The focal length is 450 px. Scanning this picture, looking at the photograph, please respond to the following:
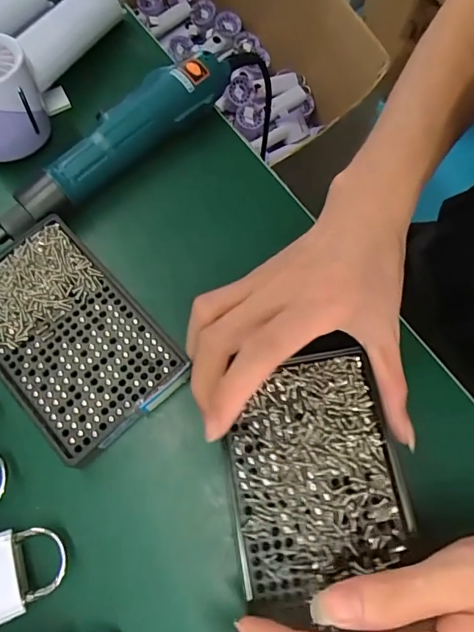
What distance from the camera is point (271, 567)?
235 mm

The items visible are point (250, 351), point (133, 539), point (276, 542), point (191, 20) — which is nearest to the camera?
point (250, 351)

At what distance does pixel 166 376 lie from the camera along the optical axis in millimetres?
274

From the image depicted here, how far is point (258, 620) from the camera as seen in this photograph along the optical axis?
0.211 meters

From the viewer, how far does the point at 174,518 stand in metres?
0.278

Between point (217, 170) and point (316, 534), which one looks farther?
point (217, 170)

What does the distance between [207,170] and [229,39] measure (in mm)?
1083

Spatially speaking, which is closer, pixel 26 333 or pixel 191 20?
pixel 26 333

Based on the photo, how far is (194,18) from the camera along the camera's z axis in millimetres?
1176

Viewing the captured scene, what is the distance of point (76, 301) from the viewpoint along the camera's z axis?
0.284 meters

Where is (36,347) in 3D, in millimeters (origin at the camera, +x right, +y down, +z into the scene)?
(-125, 19, 276)

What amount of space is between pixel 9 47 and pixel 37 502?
0.292 metres

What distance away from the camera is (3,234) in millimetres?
286

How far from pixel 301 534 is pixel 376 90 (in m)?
0.795

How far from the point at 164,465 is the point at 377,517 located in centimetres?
12.6

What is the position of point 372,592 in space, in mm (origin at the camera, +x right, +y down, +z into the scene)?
(57, 116, 198)

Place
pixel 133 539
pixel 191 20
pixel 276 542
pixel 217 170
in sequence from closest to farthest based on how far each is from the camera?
pixel 276 542 < pixel 133 539 < pixel 217 170 < pixel 191 20

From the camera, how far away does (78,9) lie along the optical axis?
0.326m

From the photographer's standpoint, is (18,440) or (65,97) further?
(65,97)

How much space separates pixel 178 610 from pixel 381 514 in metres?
0.125

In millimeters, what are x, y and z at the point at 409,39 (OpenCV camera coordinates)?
(437, -704, 1119)

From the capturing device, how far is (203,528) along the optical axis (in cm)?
27.8

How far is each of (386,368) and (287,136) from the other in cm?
91.3
